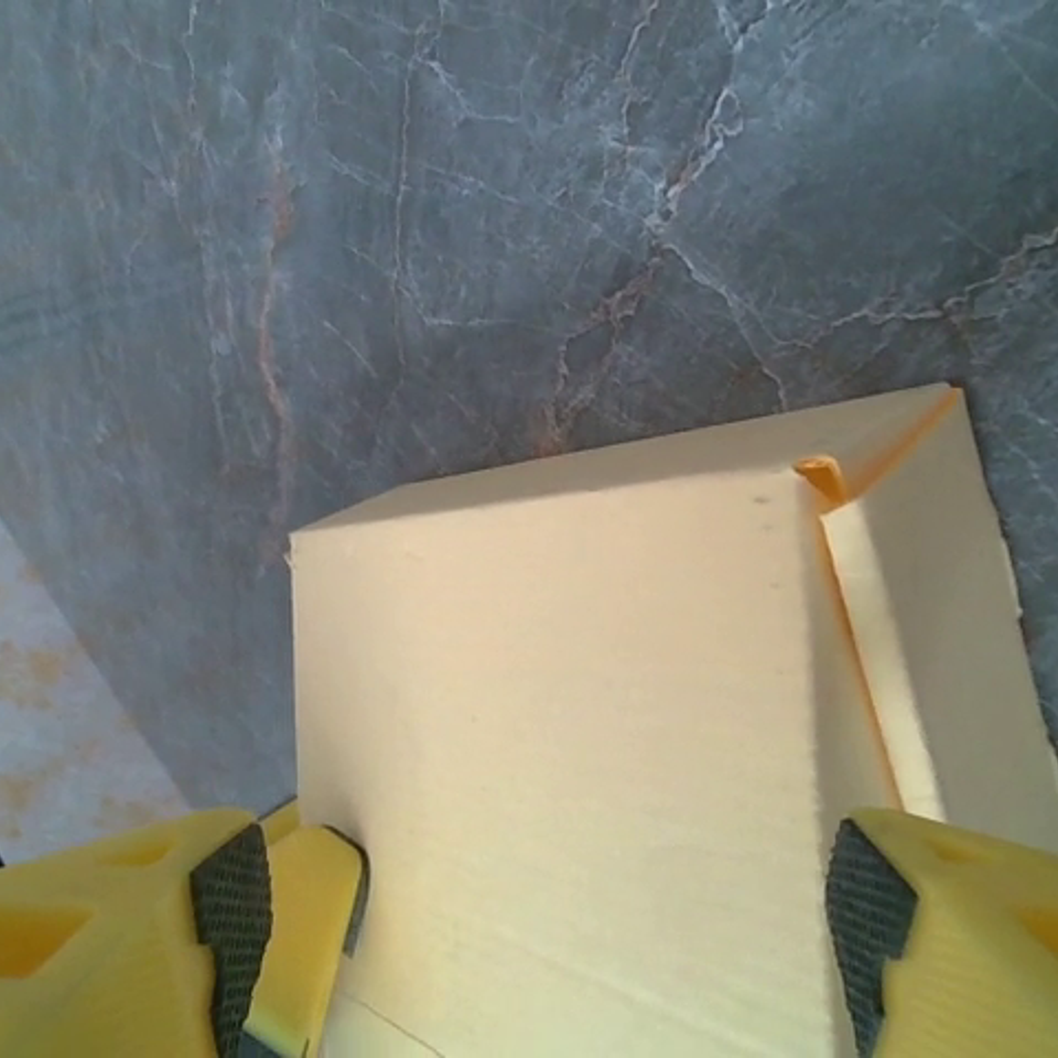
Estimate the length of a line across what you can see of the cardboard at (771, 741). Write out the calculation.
True size ≈ 13.9 cm
Edge pixels: (335, 824), (1032, 692)
Size in the image = sqrt((1032 - 335)^2 + (824 - 692)^2) = 709 px
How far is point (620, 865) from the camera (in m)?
0.131
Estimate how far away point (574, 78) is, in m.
0.148
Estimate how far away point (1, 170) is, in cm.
33.3
